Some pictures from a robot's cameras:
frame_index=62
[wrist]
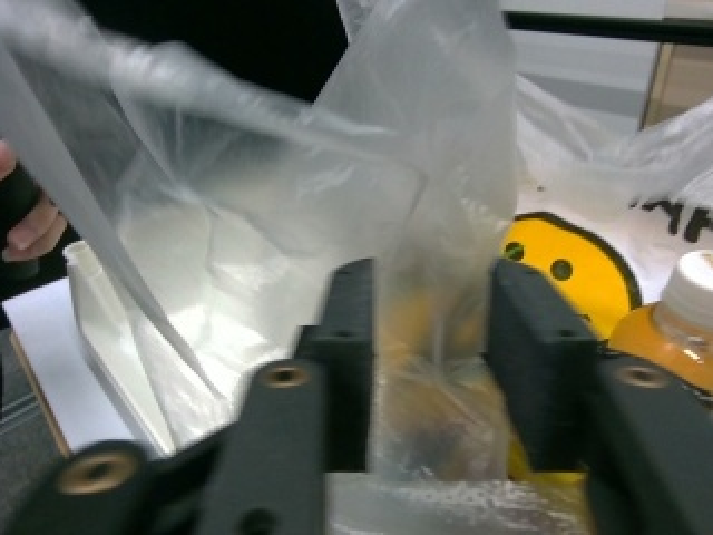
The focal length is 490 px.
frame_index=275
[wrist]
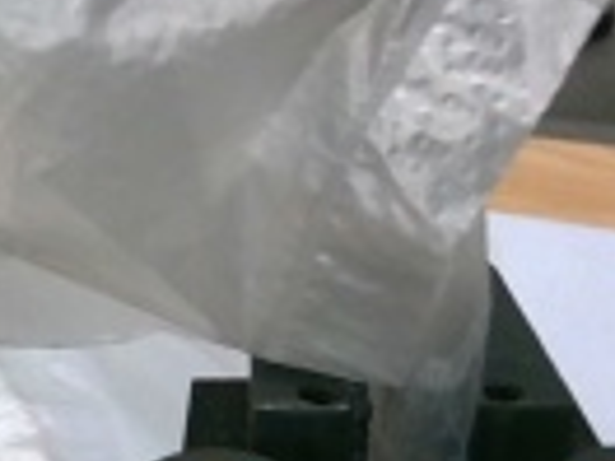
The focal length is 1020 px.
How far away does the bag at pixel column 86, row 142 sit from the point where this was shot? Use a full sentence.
Along the camera's viewing axis, the bag at pixel column 86, row 142 is 94 millimetres out.
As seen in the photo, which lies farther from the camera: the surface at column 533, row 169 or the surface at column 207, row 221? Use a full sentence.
Of the surface at column 533, row 169 and the surface at column 207, row 221, the one farther from the camera is the surface at column 533, row 169.
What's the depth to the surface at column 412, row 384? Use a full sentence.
The range from the camera to the surface at column 412, row 384 is 84 millimetres.
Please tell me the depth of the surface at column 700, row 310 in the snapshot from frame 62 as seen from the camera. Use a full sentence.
The surface at column 700, row 310 in the snapshot from frame 62 has a depth from the camera of 175 millimetres.
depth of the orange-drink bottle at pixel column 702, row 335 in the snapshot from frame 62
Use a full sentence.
The orange-drink bottle at pixel column 702, row 335 in the snapshot from frame 62 appears at a camera distance of 179 millimetres.
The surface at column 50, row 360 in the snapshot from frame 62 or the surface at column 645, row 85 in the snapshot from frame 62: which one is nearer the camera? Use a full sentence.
For the surface at column 50, row 360 in the snapshot from frame 62 versus the surface at column 645, row 85 in the snapshot from frame 62, closer to the camera is the surface at column 50, row 360 in the snapshot from frame 62.
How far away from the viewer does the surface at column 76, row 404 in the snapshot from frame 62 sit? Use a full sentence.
The estimated depth of the surface at column 76, row 404 in the snapshot from frame 62 from the camera is 377 millimetres.
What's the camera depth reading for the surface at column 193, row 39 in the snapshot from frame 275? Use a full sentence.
Relative to the camera, the surface at column 193, row 39 in the snapshot from frame 275 sits at a depth of 94 millimetres.
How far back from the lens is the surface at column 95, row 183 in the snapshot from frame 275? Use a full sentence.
The distance between the lens and the surface at column 95, row 183 in the snapshot from frame 275 is 94 millimetres.
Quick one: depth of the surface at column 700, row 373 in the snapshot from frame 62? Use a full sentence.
The camera is separated from the surface at column 700, row 373 in the snapshot from frame 62 by 180 millimetres.
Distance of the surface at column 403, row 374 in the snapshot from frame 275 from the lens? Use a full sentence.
The depth of the surface at column 403, row 374 in the snapshot from frame 275 is 85 millimetres.
